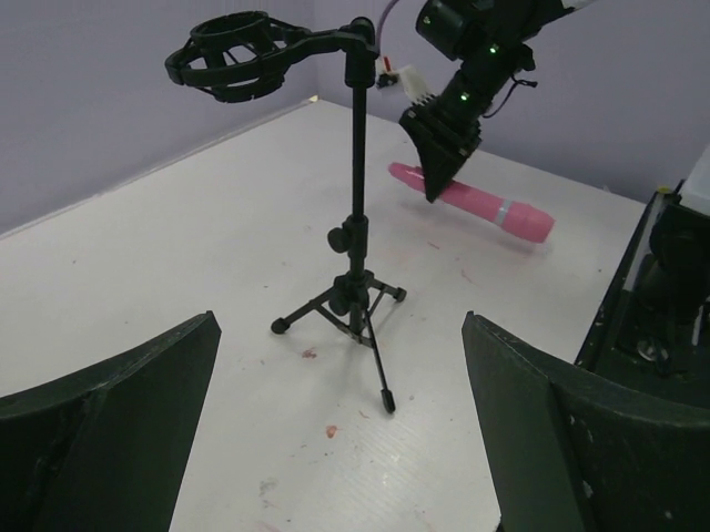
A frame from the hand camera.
> How far forward must the end effector still travel before its fingertips come level with the small tripod located at column 346, row 298?
Options: 16.7 cm | 35.7 cm | 76.3 cm
16.7 cm
